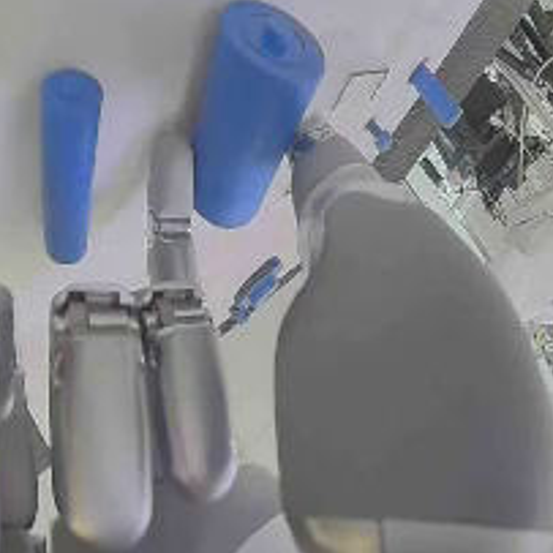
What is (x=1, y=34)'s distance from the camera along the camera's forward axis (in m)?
0.055

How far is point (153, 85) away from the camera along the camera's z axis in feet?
0.329

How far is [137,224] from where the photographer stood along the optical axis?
149 mm

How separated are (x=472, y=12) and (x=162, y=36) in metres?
0.309

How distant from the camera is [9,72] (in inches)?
2.47

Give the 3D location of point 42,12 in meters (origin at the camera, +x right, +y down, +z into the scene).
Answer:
(-0.049, -0.045, 0.060)

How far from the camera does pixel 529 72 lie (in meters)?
0.640

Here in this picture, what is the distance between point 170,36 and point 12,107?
0.149ft

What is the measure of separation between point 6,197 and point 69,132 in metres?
0.035

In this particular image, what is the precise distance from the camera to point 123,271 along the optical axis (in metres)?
0.169

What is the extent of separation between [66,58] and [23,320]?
0.341ft

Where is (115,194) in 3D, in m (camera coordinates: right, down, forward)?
(-0.058, -0.024, 0.124)

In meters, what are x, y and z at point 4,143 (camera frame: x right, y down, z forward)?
(-0.068, -0.027, 0.074)

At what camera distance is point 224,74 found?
96 mm

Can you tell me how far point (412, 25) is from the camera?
20.1cm

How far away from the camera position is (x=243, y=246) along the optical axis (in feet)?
0.897
